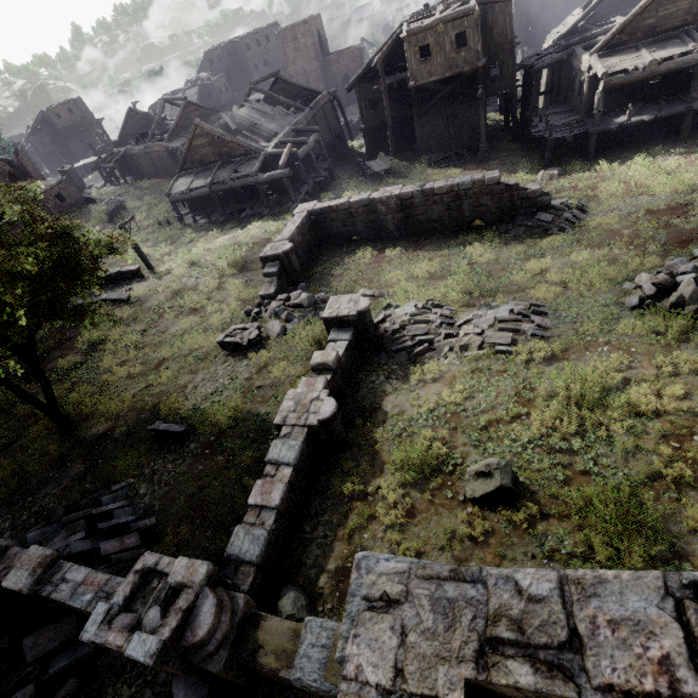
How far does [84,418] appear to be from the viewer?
47.6 ft

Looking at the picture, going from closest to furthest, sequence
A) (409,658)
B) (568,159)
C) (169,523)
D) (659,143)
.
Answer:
1. (409,658)
2. (169,523)
3. (659,143)
4. (568,159)

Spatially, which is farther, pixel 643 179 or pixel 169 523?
pixel 643 179

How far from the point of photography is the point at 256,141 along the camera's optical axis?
30390 mm

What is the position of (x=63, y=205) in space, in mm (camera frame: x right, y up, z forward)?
(-27779, 13932, 37330)

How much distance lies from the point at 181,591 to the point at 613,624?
19.7ft

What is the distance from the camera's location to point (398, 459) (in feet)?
31.0

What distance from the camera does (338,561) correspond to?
8137mm

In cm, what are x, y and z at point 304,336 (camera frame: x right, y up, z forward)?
(-176, 47, 1507)

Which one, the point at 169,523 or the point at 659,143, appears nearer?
the point at 169,523

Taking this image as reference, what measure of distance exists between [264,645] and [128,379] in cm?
1363

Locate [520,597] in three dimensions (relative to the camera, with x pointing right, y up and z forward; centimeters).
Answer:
(103, -151, 235)

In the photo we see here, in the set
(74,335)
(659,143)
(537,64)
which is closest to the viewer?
(74,335)

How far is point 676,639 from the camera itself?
1.87 metres

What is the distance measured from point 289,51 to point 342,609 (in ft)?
214

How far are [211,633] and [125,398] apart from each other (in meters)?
11.4

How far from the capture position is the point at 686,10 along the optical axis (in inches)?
869

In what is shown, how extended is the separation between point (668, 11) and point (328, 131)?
25303 millimetres

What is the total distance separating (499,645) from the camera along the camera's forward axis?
86.8 inches

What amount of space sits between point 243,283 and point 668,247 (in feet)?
61.1

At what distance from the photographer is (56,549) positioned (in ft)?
29.4

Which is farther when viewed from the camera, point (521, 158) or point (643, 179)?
point (521, 158)

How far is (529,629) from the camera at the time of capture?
2194 mm
